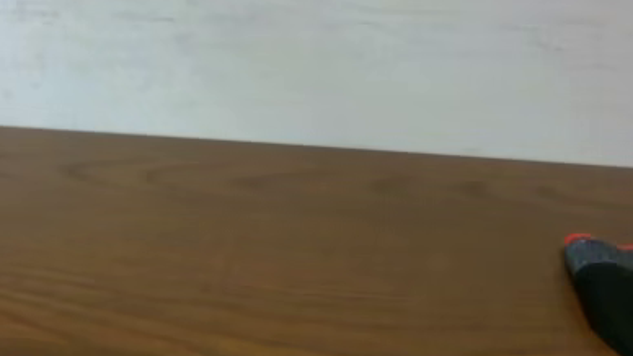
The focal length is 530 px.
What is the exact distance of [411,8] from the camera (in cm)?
54.8

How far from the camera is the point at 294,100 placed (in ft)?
1.988

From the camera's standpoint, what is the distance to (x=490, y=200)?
0.522 meters

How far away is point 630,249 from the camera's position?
0.428 meters

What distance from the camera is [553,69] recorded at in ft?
1.813

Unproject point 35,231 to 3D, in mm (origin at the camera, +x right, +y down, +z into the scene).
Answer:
(-247, 46, 452)

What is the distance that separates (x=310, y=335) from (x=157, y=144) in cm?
36.4

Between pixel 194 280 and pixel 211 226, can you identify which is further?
pixel 211 226

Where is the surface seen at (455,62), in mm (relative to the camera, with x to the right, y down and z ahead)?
(144, -119, 563)

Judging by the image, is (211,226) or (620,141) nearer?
(211,226)

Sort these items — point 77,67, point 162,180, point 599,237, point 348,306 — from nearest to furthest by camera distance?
point 348,306 → point 599,237 → point 162,180 → point 77,67

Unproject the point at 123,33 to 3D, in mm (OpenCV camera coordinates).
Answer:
(-219, -163, 601)

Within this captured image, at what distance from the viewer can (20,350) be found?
0.326 metres

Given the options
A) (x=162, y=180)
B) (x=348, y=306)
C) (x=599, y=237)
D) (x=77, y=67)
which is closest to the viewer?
(x=348, y=306)

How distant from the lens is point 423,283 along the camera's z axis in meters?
0.402

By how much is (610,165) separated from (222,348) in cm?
47.7

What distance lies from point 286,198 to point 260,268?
0.116 metres

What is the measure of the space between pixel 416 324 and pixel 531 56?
32.8 centimetres

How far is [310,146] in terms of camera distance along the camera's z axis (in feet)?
2.055

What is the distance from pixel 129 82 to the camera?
625mm

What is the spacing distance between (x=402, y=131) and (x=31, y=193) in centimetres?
39.4

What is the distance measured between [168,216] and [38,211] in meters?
0.125

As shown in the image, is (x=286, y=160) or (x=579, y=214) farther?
(x=286, y=160)
